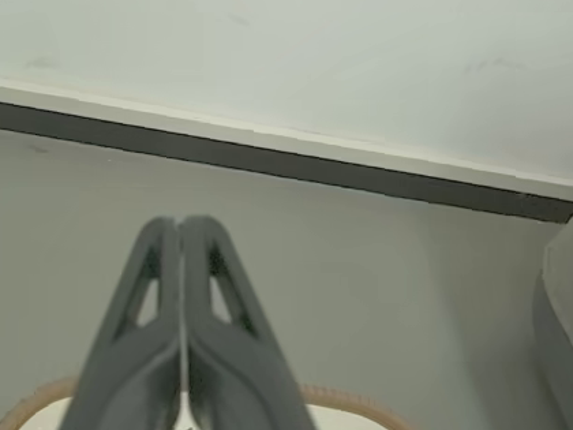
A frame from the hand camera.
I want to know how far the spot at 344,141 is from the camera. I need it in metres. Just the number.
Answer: 0.831
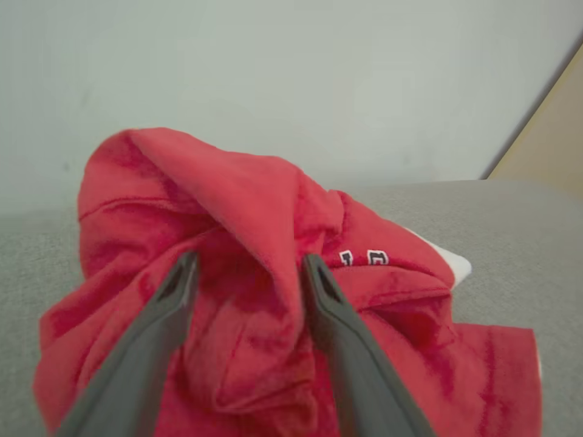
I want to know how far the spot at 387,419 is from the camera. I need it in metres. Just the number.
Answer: 0.057
